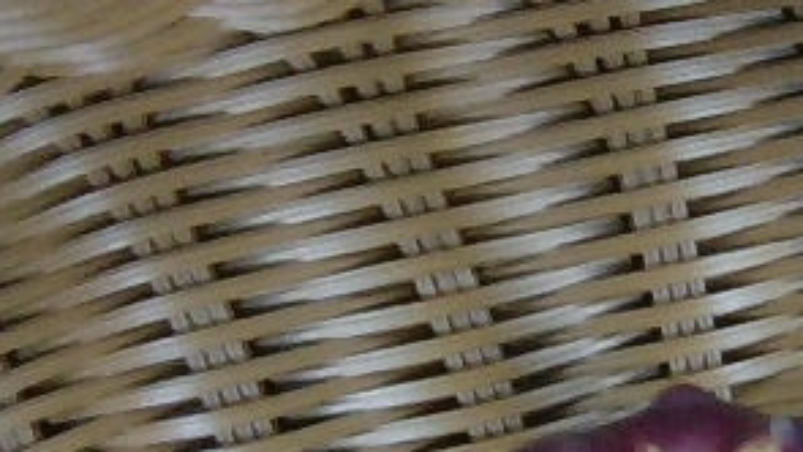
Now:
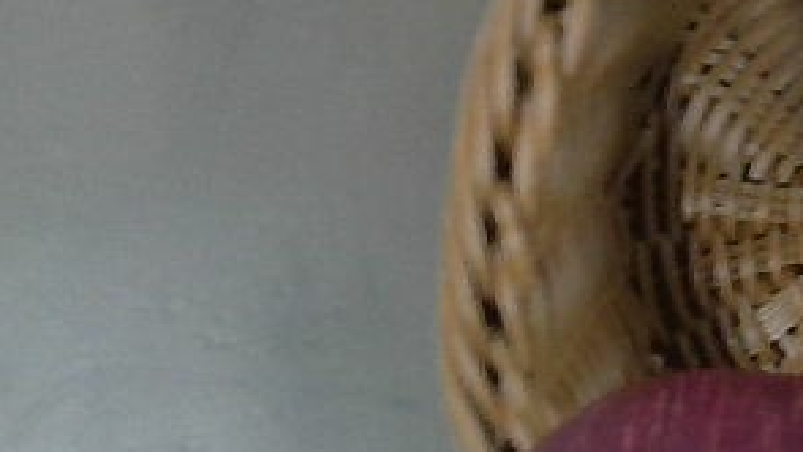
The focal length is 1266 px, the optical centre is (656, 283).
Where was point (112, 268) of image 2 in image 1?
out of view
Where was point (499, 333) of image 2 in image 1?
out of view
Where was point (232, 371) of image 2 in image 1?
out of view
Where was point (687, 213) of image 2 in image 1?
out of view
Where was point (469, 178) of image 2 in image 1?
out of view
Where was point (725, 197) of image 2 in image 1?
out of view
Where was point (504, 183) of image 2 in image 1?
out of view
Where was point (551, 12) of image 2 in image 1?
out of view
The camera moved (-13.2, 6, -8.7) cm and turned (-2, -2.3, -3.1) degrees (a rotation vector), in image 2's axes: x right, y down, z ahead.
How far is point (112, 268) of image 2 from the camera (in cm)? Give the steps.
Match in image 1: out of view, so can't triangulate
Depth by eye ≈ 27.3 cm
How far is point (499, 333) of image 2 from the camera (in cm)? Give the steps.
Match in image 1: out of view, so can't triangulate
Depth by eye ≈ 21.4 cm
